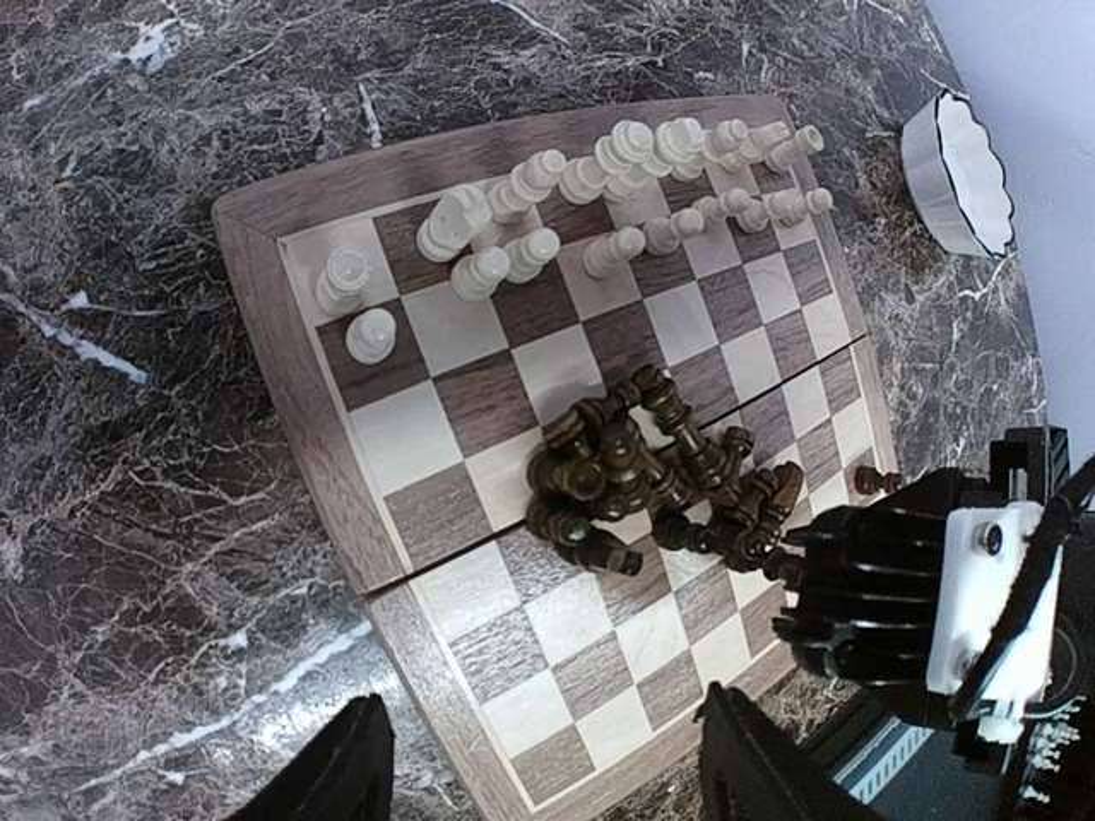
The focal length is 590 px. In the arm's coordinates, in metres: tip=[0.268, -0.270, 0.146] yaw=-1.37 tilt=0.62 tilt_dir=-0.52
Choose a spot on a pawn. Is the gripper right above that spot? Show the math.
Pawn: pixel (370, 334)
Where the gripper would land: (410, 585)
Gap right in the image ≈ -0.015 m
Gap up in the image ≈ 0.080 m
Image right, in the arm's axes = (cos(yaw), sin(yaw)) = (cos(-1.37), sin(-1.37)) = (0.199, -0.980)
Image up, in the arm's axes = (-sin(yaw), cos(yaw)) = (0.980, 0.199)
Move = gap right × image right + gap up × image up = -0.015 × (0.199, -0.980) + 0.080 × (0.980, 0.199) = (0.075, 0.031) m
Goal = tip + move = (0.268, -0.270) + (0.075, 0.031) = (0.343, -0.239) m
Length of the move = √(0.075² + 0.031²) = 0.081 m
Lined up (within 0.02 m)? 0.081 ≥ 0.02, so no
